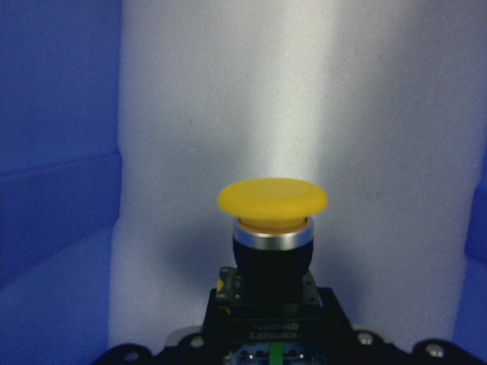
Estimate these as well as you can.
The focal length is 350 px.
Is the fingertip distance to the yellow cap at (x=275, y=203) shorter than 3.4 centimetres?
(A) Yes (B) No
B
